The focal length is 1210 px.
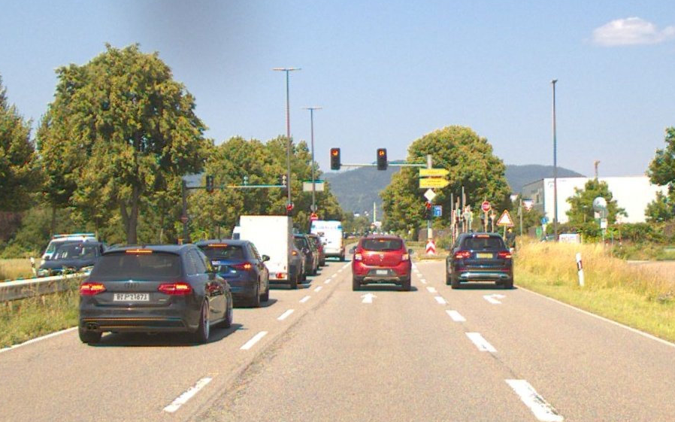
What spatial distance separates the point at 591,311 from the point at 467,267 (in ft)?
34.6

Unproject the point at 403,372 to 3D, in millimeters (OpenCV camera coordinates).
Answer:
(761, 1782, 13961)

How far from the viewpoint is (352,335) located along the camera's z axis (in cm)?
1906

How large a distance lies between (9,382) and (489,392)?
5.15m

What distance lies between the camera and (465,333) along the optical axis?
19269 millimetres

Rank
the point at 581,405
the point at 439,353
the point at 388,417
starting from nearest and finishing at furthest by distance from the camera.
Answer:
the point at 388,417
the point at 581,405
the point at 439,353

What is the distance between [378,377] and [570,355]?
354 centimetres

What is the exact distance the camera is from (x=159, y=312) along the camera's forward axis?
55.5 feet

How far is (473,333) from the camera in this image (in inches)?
757

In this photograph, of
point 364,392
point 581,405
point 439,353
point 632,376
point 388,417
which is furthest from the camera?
point 439,353

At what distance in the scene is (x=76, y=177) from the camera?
258ft

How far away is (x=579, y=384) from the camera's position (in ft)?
42.4

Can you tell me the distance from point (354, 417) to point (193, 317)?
7102 millimetres

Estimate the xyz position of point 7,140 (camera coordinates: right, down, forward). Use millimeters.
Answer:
(-17762, -3599, 66927)

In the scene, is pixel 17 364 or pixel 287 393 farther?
pixel 17 364

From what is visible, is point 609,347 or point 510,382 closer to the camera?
point 510,382

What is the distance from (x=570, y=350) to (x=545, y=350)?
0.34 m

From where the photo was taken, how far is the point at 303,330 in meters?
20.2

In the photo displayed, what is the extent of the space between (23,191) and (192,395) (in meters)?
58.1

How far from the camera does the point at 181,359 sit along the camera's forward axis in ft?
51.3

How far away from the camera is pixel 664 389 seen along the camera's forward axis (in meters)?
12.3

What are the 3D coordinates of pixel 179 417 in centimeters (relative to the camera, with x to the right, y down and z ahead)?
(-136, 169, 1050)

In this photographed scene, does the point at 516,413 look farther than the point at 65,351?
No
